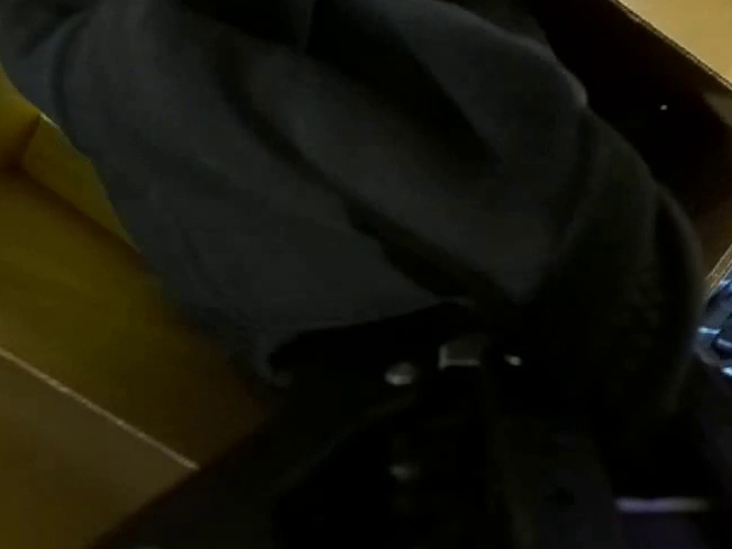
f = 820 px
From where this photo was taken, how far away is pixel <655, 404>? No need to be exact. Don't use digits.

five inches

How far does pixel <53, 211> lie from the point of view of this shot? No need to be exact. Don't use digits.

twenty-three inches

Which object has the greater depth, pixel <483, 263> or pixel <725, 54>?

pixel <725, 54>

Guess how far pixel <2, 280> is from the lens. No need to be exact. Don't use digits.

nineteen inches

